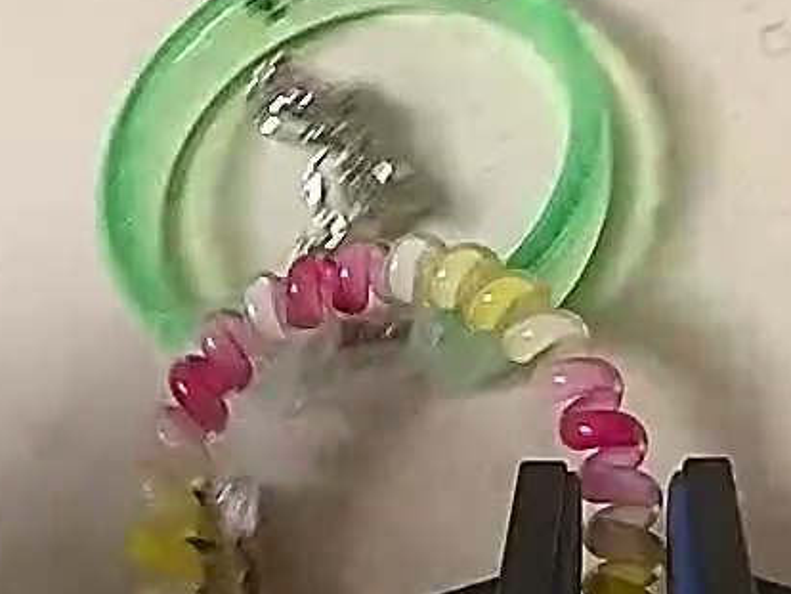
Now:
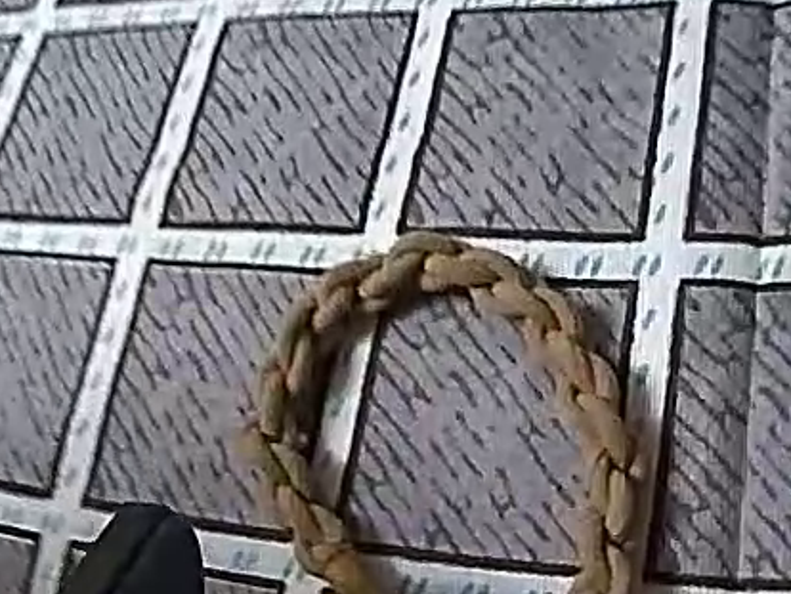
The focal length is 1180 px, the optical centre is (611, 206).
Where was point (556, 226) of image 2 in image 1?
out of view
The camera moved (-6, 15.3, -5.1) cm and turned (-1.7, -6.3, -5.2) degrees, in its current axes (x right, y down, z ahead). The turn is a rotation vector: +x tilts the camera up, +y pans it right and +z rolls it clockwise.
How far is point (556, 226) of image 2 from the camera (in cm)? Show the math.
In image 1: out of view, so can't triangulate
Estimated depth ≈ 15.2 cm
